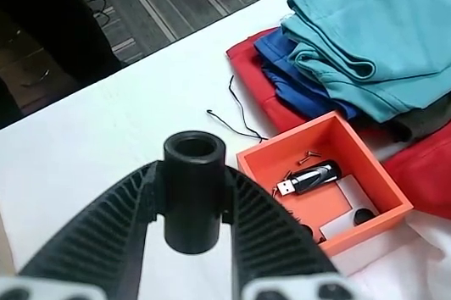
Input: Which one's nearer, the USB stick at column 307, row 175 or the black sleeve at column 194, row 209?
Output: The black sleeve.
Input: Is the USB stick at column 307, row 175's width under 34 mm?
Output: Yes.
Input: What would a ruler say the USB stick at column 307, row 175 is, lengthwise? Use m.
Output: 0.058 m.
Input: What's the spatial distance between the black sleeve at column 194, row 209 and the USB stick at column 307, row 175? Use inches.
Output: 9.2 in.
